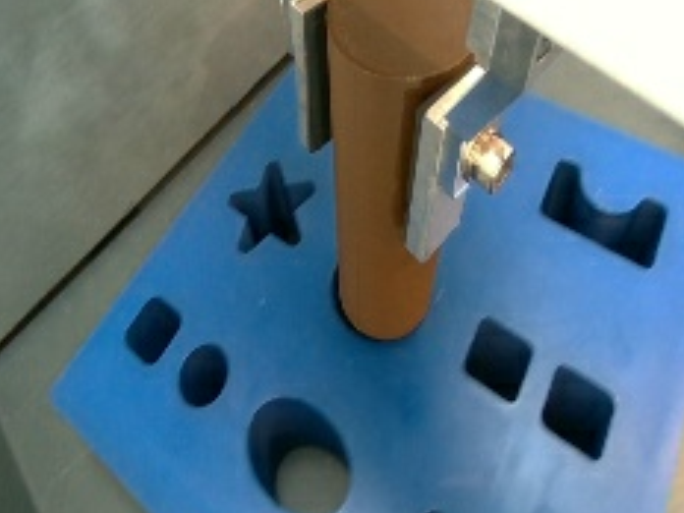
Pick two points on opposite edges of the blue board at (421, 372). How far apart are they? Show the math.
Physical size ≈ 24.3 cm
Opposite edges: (114, 308), (680, 427)
Apparent size = √((680 - 114)² + (427 - 308)²) = 578 px
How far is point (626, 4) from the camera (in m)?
0.061
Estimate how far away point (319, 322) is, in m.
0.205
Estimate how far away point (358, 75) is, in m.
0.125
